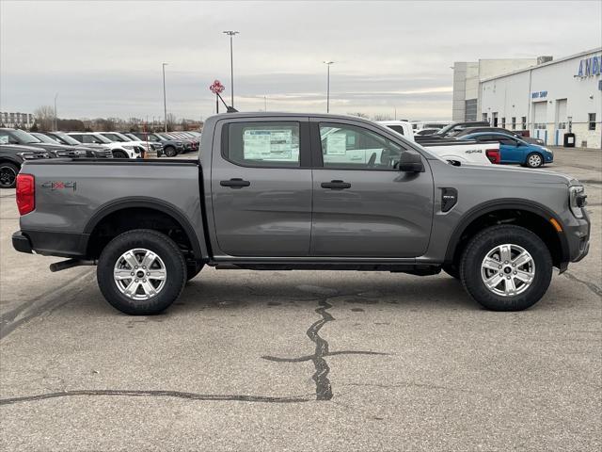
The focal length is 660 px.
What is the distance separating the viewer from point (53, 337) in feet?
18.2

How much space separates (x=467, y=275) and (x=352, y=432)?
9.49 ft

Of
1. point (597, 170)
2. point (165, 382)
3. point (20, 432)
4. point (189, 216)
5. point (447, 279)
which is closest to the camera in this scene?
point (20, 432)

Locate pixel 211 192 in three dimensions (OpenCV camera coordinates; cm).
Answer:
(-83, -31, 608)

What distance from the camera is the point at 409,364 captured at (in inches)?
189

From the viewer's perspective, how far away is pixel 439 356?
4.98 metres

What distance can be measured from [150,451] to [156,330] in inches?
92.1

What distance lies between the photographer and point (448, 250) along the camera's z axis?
6195mm

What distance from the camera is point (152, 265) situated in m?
6.20

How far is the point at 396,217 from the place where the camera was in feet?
20.1

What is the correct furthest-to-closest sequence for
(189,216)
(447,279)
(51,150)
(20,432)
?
(51,150), (447,279), (189,216), (20,432)

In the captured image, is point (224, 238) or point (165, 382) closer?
point (165, 382)

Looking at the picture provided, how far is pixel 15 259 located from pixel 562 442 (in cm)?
777

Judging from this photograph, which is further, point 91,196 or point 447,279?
point 447,279

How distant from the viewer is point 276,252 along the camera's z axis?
6.21 m

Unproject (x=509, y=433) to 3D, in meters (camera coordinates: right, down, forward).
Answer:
(1.16, 1.16, 3.69)

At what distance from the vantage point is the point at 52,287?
7523 millimetres

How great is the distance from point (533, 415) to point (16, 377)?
3437mm

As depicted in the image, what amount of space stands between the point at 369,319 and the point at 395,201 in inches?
43.6

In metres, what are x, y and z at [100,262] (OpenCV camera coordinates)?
(-1.86, 0.34, 6.12)

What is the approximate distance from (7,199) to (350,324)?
1392 cm

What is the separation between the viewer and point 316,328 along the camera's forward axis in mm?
5750

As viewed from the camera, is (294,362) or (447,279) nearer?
(294,362)
